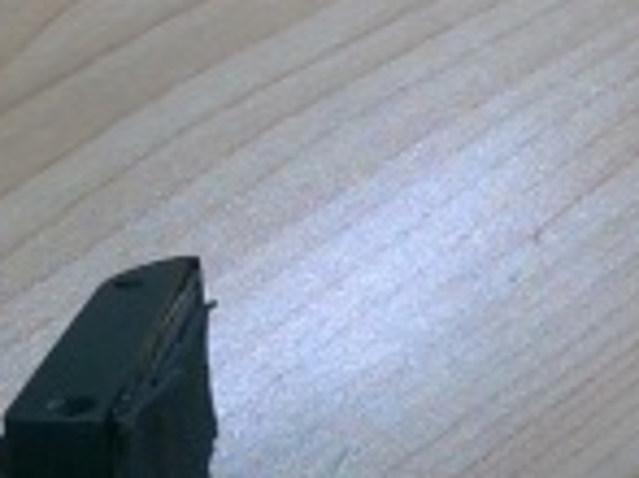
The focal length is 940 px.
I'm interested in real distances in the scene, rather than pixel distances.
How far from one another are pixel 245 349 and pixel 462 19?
0.075 m

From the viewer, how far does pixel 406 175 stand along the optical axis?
15.1 centimetres

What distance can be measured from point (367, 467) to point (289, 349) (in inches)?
0.79

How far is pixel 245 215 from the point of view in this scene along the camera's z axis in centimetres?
14.3

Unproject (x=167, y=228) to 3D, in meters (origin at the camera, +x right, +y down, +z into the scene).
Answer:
(-0.022, -0.001, 0.140)

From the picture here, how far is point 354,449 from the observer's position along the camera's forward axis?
12.7 cm

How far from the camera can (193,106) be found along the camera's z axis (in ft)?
0.499

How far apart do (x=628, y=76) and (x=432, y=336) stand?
0.219 feet

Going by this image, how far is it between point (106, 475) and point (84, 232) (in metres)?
0.069

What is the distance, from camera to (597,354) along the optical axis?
140 mm

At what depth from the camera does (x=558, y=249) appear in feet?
0.486

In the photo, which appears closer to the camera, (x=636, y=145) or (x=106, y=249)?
(x=106, y=249)

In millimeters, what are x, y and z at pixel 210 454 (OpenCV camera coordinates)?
(-14, 28, 121)

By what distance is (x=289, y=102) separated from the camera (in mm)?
155

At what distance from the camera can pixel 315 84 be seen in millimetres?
158

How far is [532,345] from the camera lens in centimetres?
13.9

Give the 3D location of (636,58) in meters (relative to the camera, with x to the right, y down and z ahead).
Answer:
(0.058, -0.032, 0.172)

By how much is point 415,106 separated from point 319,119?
1.7 cm

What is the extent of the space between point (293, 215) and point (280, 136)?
0.014 meters
